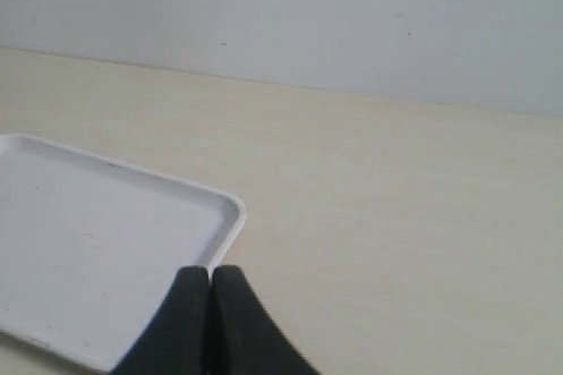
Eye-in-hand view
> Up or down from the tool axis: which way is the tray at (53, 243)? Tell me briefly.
Move down.
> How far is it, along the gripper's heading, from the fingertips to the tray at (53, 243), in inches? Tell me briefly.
That'd be 10.3 inches.
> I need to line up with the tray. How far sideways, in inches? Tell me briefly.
Close to 4.4 inches to the left.
